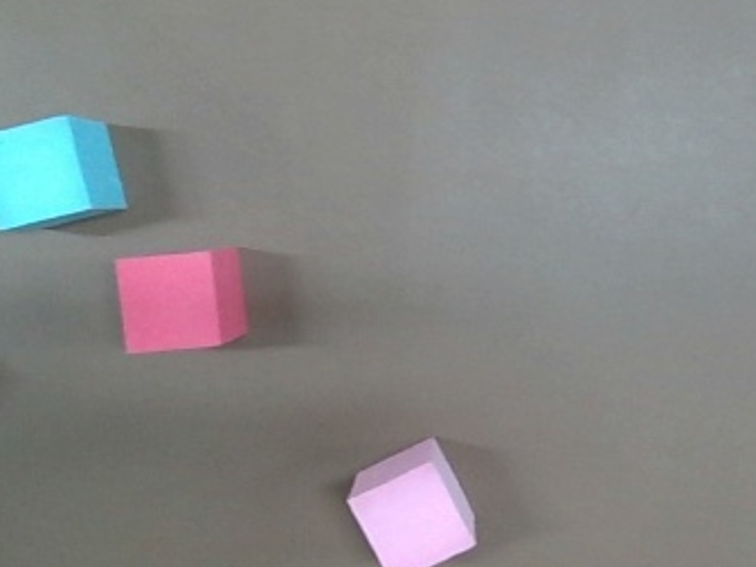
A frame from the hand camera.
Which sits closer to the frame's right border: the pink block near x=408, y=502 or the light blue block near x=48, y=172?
the pink block
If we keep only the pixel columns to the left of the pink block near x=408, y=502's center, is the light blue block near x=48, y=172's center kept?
yes
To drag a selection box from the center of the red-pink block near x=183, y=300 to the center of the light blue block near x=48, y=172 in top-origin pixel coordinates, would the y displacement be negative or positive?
negative
